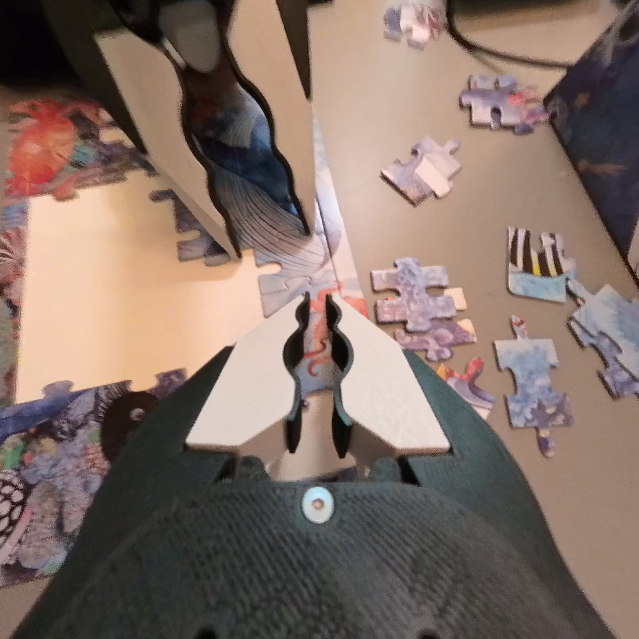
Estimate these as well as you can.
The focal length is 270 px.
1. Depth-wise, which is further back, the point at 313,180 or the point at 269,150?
point at 269,150
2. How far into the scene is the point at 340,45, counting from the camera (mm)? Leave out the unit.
217
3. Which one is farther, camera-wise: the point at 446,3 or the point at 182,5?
point at 446,3
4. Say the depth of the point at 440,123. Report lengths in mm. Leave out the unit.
198
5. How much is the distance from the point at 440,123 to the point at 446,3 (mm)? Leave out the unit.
131
